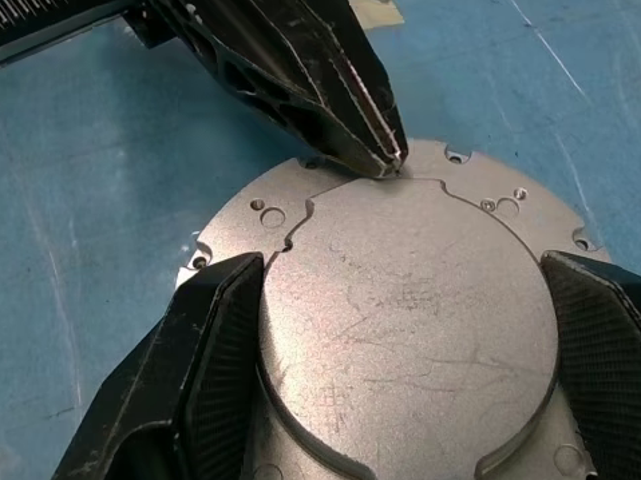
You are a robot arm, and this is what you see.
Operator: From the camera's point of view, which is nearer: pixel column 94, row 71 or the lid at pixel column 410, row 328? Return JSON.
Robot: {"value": "lid at pixel column 410, row 328"}
